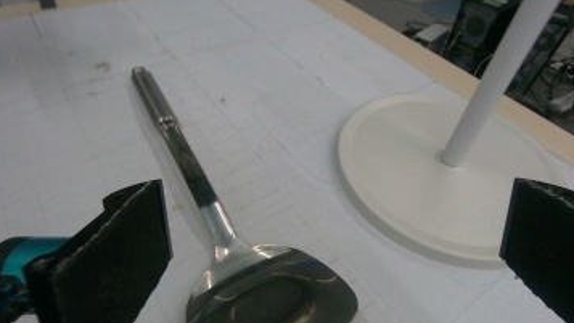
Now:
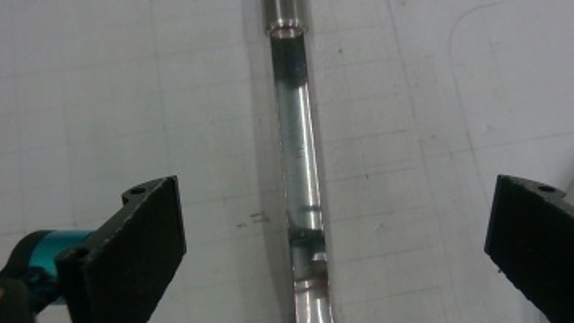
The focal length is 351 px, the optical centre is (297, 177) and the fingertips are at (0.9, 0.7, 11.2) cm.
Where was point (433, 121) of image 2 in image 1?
[257, 141]
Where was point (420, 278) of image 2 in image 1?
[280, 205]
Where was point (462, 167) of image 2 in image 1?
[280, 155]
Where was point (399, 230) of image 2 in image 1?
[258, 188]
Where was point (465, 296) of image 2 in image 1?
[308, 205]
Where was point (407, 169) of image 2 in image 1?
[252, 163]
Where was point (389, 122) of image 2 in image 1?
[235, 148]
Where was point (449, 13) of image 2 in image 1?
[248, 103]
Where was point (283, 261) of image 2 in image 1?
[198, 221]
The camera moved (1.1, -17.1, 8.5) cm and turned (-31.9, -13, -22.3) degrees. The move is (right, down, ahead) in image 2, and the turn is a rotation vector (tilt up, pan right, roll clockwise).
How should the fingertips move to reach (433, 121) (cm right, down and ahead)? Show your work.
Match in image 1: (257, 141)
Lens distortion: small
Without the rotation = (257, 141) rotated by (31.9, 13, 22.3) degrees = (404, -90)
Disparity in y = -90 − 121 = -211 px
Pixels from centre = -90 − 177 = -267 px
Depth = (focal length × move down − pixels from centre × move ahead) ÷ disparity = (351 × (-17.1) − (-267) × 8.5) ÷ (-211) = (-6002.1 − (-2269.5)) ÷ (-211) = -3732.6 ÷ (-211) = 17.7 cm
Right of the camera = (x − centre x) × depth ÷ focal length = (433 − 297) × 17.7 ÷ 351 = 6.9 cm
Down from the camera = (y − centre y) × depth ÷ focal length = (121 − 177) × 17.7 ÷ 351 = -2.8 cm
Offset = (right, down, depth) − fingertips = (6.9, -2.8, 17.7) − (0.9, 0.7, 11.2) = (6.0, -3.5, 6.5) cm
Between the fingers? no
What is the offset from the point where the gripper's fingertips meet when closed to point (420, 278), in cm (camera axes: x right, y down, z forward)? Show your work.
Match in image 1: (280, 205)
Lens distortion: small
Without the rotation = (280, 205) rotated by (31.9, 13, 22.3) degrees = (395, 6)
Disparity in y = 6 − 278 = -272 px
Pixels from centre = 6 − 177 = -171 px
Depth = (focal length × move down − pixels from centre × move ahead) ÷ disparity = (351 × (-17.1) − (-171) × 8.5) ÷ (-272) = (-6002.1 − (-1453.5)) ÷ (-272) = -4548.6 ÷ (-272) = 16.7 cm
Right of the camera = (x − centre x) × depth ÷ focal length = (420 − 297) × 16.7 ÷ 351 = 5.9 cm
Down from the camera = (y − centre y) × depth ÷ focal length = (278 − 177) × 16.7 ÷ 351 = 4.8 cm
Offset = (right, down, depth) − fingertips = (5.9, 4.8, 16.7) − (0.9, 0.7, 11.2) = (5.0, 4.1, 5.5) cm
Between the fingers? no
